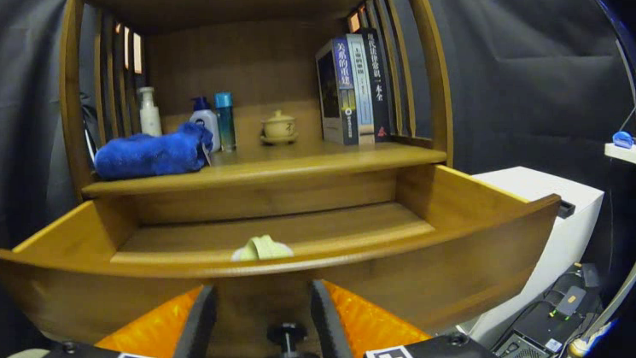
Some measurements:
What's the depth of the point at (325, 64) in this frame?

57.9 cm

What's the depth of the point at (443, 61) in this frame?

35.6 cm

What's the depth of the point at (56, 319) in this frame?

12.1 cm

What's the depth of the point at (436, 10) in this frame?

96.5 cm

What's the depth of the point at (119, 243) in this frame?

35.8 cm

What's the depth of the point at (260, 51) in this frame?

63.4 cm

